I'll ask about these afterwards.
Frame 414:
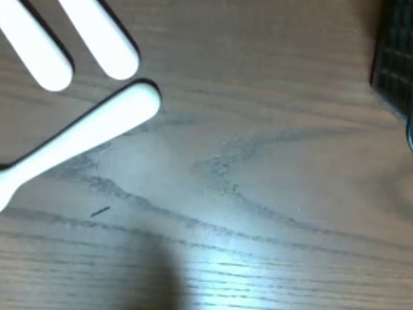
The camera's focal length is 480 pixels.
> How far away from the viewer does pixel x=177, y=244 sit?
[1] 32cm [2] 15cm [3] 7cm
[1]
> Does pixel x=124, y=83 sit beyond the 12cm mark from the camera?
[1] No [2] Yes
[2]
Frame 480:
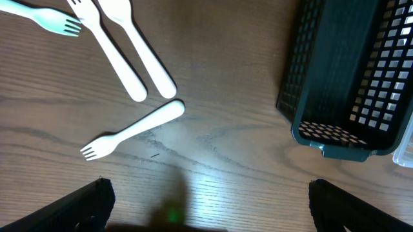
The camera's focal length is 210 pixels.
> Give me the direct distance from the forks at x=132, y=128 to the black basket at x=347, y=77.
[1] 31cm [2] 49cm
[1]
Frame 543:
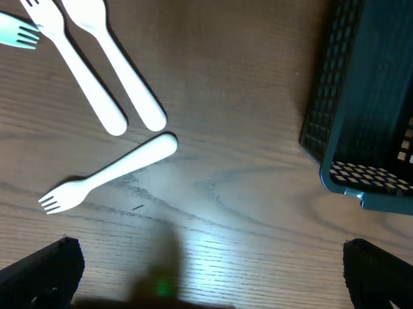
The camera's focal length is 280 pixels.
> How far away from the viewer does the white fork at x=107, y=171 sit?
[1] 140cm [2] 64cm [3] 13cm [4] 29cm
[4]
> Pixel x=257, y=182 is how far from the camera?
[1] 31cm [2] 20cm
[1]
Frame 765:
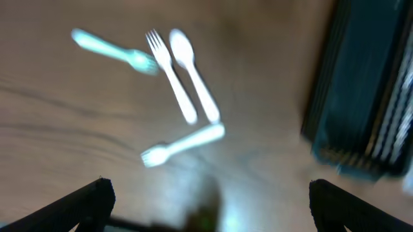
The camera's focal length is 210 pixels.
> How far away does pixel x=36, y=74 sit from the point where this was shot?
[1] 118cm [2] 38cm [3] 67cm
[2]
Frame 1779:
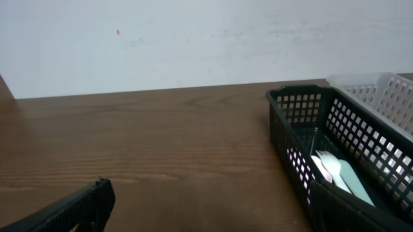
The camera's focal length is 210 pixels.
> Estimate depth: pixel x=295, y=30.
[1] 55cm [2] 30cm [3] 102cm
[1]
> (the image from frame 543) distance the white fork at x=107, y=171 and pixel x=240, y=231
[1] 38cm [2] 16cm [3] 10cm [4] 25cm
[2]
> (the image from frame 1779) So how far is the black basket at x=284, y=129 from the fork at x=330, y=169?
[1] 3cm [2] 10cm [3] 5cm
[2]
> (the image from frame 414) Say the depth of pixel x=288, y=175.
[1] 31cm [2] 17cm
[1]
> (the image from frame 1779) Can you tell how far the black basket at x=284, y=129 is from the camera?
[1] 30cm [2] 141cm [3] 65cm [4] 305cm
[1]
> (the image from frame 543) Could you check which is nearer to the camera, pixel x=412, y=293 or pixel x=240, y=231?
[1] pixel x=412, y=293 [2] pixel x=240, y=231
[1]
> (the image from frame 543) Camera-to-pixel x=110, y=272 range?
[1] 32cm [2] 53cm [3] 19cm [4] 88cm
[1]
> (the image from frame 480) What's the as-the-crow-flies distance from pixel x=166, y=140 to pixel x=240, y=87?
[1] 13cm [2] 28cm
[1]
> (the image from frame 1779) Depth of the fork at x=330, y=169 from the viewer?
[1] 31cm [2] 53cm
[1]
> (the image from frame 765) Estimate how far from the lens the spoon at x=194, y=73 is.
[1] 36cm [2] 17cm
[1]
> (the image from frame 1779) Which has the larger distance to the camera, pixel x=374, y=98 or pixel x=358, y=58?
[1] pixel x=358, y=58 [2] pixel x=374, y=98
[1]
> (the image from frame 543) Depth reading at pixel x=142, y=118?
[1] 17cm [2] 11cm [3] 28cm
[3]
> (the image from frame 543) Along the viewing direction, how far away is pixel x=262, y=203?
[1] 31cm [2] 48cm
[1]
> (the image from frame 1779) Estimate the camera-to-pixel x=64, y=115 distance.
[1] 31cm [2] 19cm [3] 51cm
[3]
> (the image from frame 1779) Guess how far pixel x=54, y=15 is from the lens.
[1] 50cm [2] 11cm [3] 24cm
[1]
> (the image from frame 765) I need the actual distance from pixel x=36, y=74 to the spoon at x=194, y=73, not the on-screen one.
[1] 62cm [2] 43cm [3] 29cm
[3]
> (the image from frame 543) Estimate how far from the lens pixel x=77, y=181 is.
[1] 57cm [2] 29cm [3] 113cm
[2]
